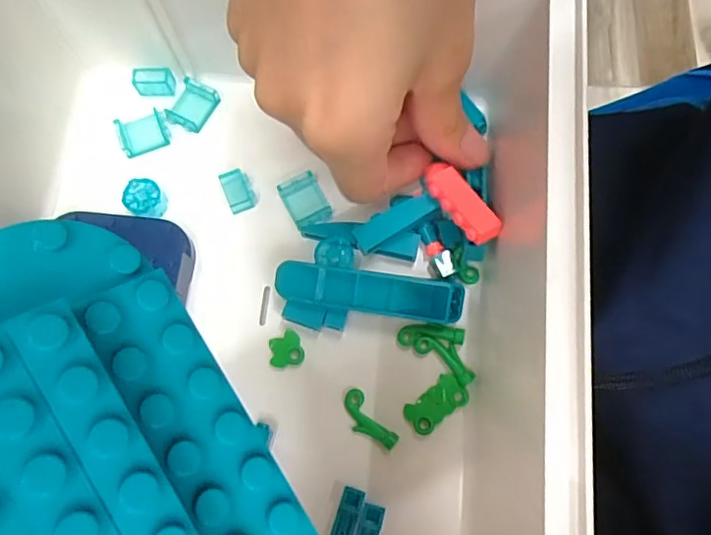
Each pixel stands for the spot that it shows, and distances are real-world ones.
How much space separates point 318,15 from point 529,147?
114 mm

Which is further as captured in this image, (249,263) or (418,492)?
(249,263)

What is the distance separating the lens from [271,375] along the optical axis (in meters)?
0.217

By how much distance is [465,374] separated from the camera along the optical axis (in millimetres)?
213

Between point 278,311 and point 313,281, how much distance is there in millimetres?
22

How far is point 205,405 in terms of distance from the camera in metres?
0.087

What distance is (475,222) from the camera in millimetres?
205

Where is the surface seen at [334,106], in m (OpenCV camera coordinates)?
(-0.006, -0.044, 0.156)

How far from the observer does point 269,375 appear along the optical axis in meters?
0.217

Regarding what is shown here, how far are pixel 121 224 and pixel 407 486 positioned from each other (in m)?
0.152

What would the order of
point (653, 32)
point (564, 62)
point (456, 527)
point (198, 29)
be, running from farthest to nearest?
point (653, 32) > point (198, 29) > point (456, 527) > point (564, 62)

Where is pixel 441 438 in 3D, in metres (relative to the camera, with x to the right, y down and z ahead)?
(0.032, 0.064, 0.211)

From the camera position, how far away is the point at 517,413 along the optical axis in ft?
0.691

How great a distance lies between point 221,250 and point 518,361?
12.9 cm

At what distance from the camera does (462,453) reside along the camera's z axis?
20.8cm

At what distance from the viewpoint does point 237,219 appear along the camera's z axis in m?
0.238

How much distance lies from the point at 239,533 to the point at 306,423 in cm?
13.2

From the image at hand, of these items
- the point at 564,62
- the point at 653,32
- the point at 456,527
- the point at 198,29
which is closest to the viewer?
the point at 564,62

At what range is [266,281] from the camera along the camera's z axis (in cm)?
22.9

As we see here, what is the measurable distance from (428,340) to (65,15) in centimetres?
19.2

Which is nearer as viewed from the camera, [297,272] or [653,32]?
[297,272]

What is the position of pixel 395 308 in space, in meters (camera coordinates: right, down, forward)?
(0.015, 0.015, 0.213)

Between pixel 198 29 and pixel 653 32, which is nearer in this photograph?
pixel 198 29
